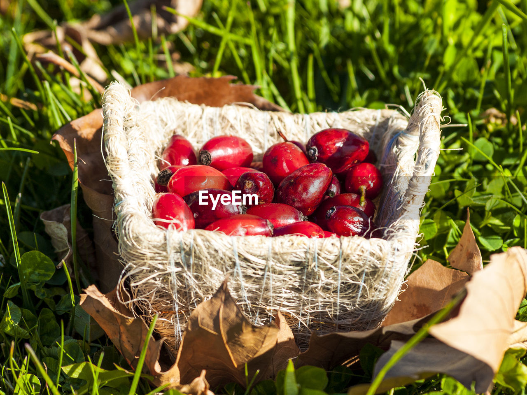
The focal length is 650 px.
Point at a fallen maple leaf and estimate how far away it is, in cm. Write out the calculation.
Position in the image: (199, 344)
Opposite edges: (82, 306), (293, 356)
Size in pixels = √((293 − 82)² + (356 − 306)²) = 217 px
Real size ≈ 7.2 cm
Distance from the camera = focal length × real size / size in pixels = 650 × 7.2 / 217 = 21.6 cm
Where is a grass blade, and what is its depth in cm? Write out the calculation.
Position in the image: (75, 218)
Opposite edges: (73, 140), (78, 291)
Size in pixels = √((78 − 73)² + (291 − 140)²) = 151 px
Real size ≈ 5.7 cm
Distance from the camera = focal length × real size / size in pixels = 650 × 5.7 / 151 = 24.5 cm
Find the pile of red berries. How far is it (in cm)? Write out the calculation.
Position in the image: (269, 187)
Opposite edges: (155, 188), (381, 185)
Size in pixels = √((381 − 155)² + (188 − 185)²) = 226 px
Real size ≈ 8.8 cm
Distance from the camera = focal length × real size / size in pixels = 650 × 8.8 / 226 = 25.3 cm
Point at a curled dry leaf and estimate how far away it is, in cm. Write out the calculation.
Position in the image: (95, 189)
Opposite edges: (80, 117), (114, 286)
Size in pixels = √((114 − 80)² + (286 − 117)²) = 172 px
Real size ≈ 7.2 cm
Distance from the camera = focal length × real size / size in pixels = 650 × 7.2 / 172 = 27.2 cm
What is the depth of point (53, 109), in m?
0.311
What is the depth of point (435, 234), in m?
0.270
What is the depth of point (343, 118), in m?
0.291
